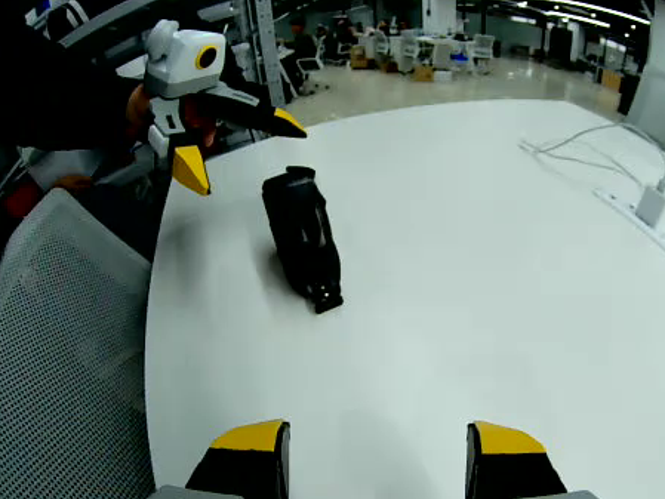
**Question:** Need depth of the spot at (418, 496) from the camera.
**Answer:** 12.8 cm.

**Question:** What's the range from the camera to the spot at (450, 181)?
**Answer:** 35.1 cm.

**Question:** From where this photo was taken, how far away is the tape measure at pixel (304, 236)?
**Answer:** 24.2 cm.

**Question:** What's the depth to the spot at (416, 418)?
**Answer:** 16.5 cm.

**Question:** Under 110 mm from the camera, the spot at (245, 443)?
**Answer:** Yes.

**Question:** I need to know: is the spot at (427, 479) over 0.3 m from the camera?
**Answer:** No.

